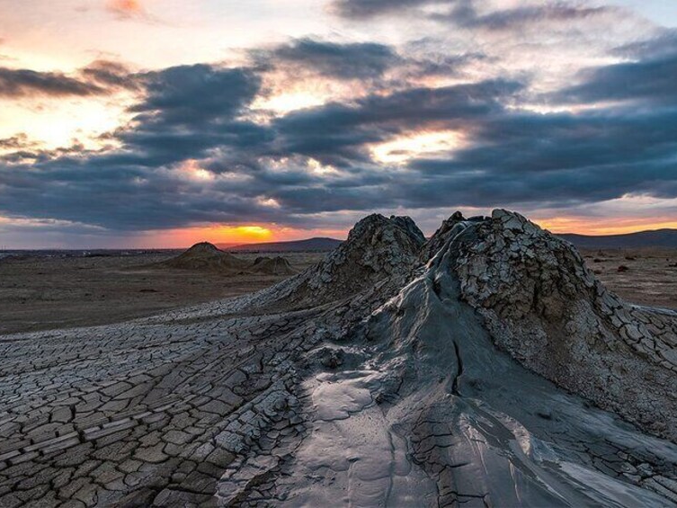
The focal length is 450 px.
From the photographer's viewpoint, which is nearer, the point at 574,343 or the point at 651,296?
the point at 574,343

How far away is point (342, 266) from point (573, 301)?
5011mm

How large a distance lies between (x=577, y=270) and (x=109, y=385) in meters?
5.78

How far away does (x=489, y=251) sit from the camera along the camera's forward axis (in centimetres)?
555

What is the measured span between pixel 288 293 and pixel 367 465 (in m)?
6.48

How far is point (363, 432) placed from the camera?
3727 millimetres

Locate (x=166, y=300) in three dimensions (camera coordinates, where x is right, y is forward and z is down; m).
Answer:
(-6.00, 15.47, 1.64)

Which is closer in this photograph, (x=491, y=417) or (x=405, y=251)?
(x=491, y=417)

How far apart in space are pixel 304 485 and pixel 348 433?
662 mm

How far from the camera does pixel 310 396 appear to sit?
4.47 meters

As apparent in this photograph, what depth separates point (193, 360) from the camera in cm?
580

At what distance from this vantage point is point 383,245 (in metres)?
9.61

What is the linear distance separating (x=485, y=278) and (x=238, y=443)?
3285 millimetres

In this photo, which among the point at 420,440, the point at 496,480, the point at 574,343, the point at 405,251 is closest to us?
the point at 496,480

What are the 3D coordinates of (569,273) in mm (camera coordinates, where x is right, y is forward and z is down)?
(2729, 5356, 236)

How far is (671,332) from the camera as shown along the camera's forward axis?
18.0ft

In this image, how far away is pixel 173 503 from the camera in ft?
10.3

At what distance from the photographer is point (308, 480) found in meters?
3.24

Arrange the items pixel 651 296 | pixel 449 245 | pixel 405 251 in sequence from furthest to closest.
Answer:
pixel 651 296 > pixel 405 251 > pixel 449 245

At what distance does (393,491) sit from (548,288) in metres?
3.25

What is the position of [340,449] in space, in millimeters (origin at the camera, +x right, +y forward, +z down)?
(13, 3548, 1550)

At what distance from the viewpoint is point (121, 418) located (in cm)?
445

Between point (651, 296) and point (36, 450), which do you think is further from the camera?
point (651, 296)
